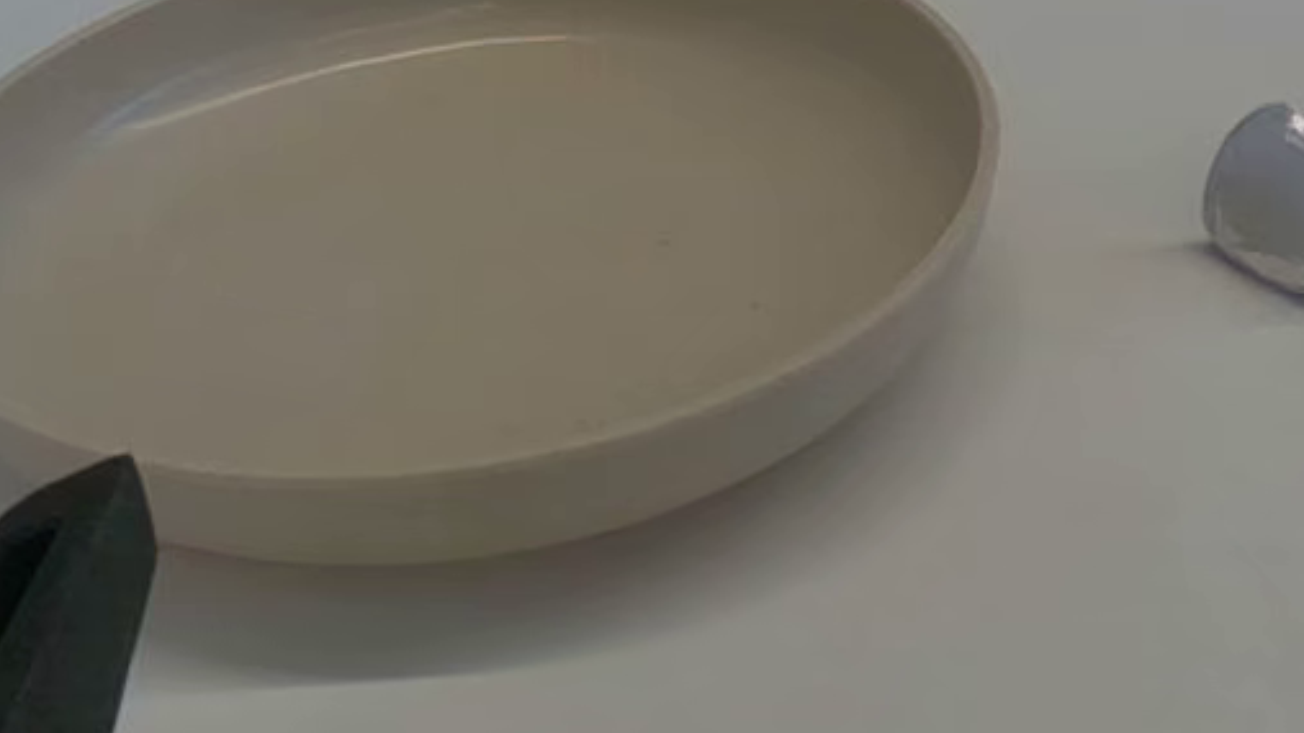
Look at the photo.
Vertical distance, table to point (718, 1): 0.9 inches
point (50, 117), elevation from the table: 1.0 inches
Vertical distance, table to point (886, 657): 0.0 inches
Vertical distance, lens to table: 7.1 inches
